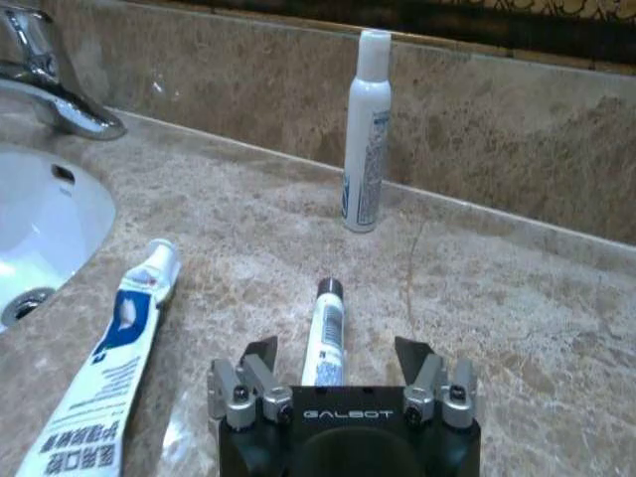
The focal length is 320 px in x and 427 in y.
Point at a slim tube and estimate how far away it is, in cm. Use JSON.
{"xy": [325, 333], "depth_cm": 21.9}
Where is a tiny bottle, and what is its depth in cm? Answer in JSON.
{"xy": [365, 132], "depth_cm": 28.6}
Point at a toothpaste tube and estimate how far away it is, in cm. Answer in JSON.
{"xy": [104, 374], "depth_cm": 18.9}
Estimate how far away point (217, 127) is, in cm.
46.3
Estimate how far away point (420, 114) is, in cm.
35.8
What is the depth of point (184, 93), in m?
0.463
